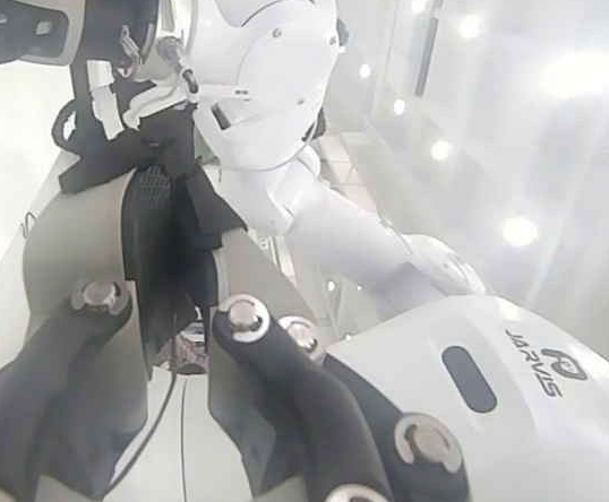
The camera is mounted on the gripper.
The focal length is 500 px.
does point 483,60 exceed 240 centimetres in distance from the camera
Yep.
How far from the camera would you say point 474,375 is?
51.6 centimetres.
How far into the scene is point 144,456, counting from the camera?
48.8 centimetres.
